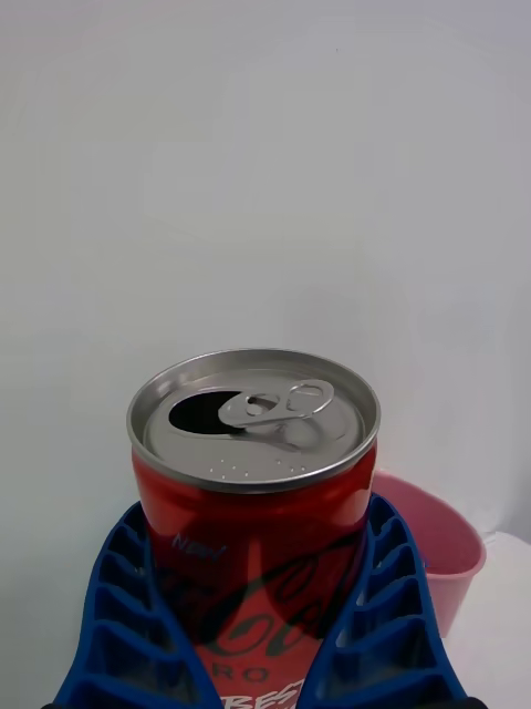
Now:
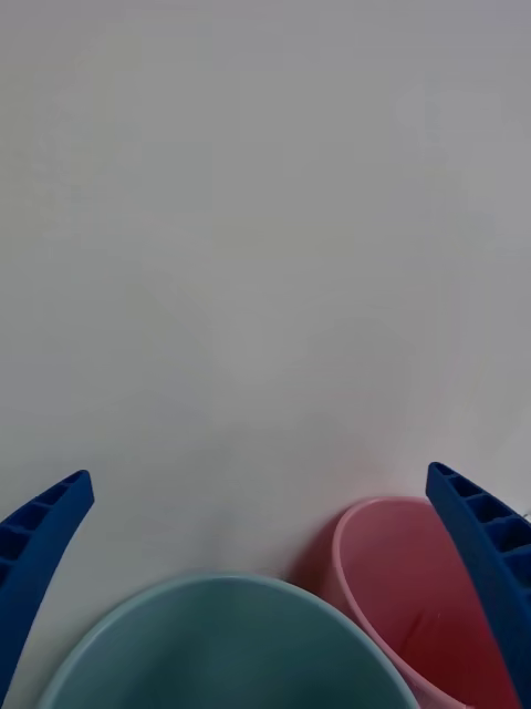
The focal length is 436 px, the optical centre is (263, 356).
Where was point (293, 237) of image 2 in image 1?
[280, 284]
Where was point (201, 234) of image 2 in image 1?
[231, 282]
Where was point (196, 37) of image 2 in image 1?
[232, 192]
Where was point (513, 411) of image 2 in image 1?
[458, 420]
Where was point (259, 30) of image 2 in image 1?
[261, 186]
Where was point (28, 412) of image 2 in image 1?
[143, 368]
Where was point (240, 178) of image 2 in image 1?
[251, 254]
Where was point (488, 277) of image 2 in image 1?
[415, 314]
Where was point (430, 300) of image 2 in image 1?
[373, 327]
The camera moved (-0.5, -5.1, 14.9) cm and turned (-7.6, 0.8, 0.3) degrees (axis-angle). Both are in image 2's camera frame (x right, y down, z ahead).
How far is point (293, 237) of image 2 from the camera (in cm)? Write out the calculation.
Same point in image 1: (280, 284)
Lens distortion: small
Without the rotation = (280, 284) rotated by (7.6, -0.8, -0.3) degrees = (274, 223)
Parallax in x = 274 - 293 = -19 px
Pixels from centre = 274 - 263 = 11 px
Depth = (focal length * move right - pixels from centre * move ahead) / parallax = (436 * (-0.5) - 11 * 14.9) / (-19) = (-218 - 163.9) / (-19) = -381.9 / (-19) = 20.1 cm
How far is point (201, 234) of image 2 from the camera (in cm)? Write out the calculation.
Same point in image 1: (231, 282)
Lens distortion: small
Without the rotation = (231, 282) rotated by (7.6, -0.8, -0.3) degrees = (223, 221)
Parallax in x = 223 - 201 = 22 px
Pixels from centre = 223 - 263 = -40 px
Depth = (focal length * move right - pixels from centre * move ahead) / parallax = (436 * (-0.5) - (-40) * 14.9) / 22 = (-218 - (-596)) / 22 = 378 / 22 = 17.2 cm
